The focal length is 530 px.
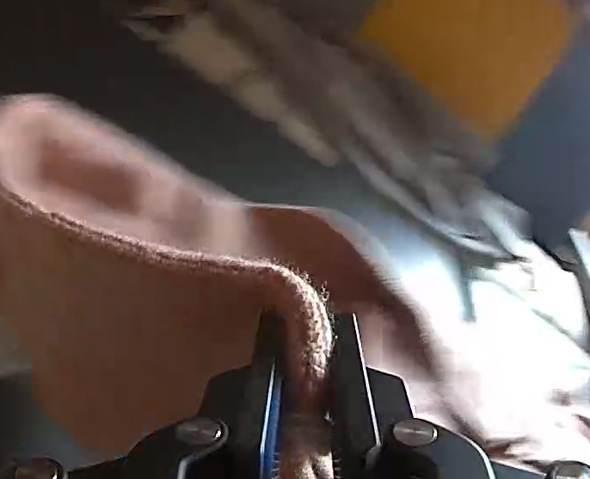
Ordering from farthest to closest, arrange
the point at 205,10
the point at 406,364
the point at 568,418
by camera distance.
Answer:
the point at 205,10 → the point at 568,418 → the point at 406,364

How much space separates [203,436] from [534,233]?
3.917ft

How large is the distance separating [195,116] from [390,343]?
9.77 inches

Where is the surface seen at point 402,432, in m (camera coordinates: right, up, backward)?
(0.016, -0.030, -0.079)

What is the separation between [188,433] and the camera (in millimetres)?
77

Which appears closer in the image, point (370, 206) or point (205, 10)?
point (370, 206)

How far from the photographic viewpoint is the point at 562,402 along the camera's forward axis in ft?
1.538

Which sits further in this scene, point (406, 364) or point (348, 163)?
point (348, 163)

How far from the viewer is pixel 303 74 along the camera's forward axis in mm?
770

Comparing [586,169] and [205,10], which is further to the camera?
[586,169]

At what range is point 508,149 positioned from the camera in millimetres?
1038

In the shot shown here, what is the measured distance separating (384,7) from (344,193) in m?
0.549

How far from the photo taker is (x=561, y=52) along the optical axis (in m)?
0.960

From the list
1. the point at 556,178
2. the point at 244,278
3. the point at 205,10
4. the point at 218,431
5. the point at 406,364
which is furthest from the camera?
the point at 556,178

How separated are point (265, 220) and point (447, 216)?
1.777 ft

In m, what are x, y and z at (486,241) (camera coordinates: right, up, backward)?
(0.323, -0.007, -0.862)

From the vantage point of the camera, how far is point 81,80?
1.239 ft

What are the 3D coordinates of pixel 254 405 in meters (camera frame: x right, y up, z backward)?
(-0.007, -0.028, -0.087)

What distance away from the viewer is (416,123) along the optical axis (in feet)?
2.990

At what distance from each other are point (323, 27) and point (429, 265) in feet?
1.764

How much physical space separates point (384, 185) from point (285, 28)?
0.292 m

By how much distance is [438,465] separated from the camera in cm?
7.0

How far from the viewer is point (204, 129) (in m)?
0.442
